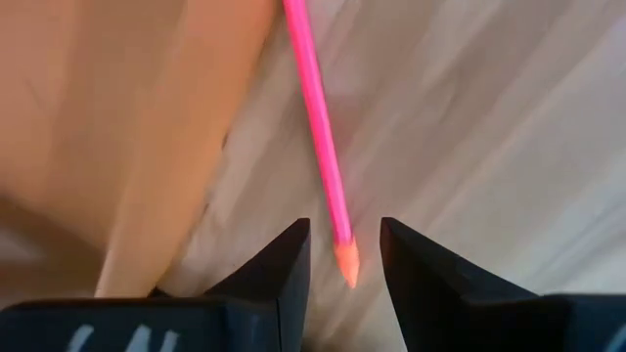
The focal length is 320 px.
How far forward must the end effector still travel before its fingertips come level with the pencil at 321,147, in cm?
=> 3.5 cm
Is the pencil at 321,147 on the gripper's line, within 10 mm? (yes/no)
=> no
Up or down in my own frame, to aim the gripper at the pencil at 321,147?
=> up
